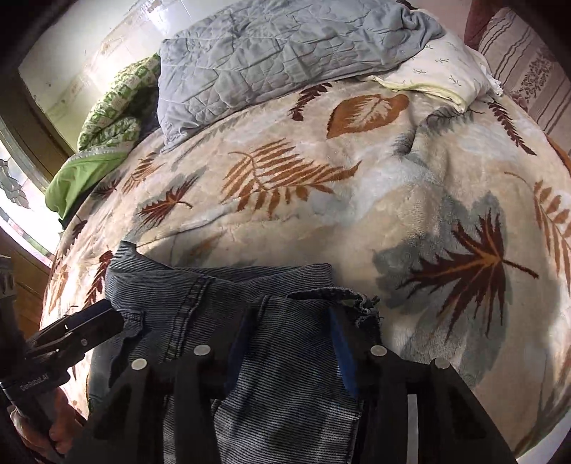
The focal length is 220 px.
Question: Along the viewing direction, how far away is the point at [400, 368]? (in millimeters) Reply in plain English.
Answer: In this image, the depth of the point at [400, 368] is roughly 64 mm.

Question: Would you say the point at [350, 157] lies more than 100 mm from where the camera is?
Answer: Yes

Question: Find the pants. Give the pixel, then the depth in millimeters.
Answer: [221, 296], 119 mm

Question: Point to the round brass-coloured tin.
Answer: The camera can't see the round brass-coloured tin from here.

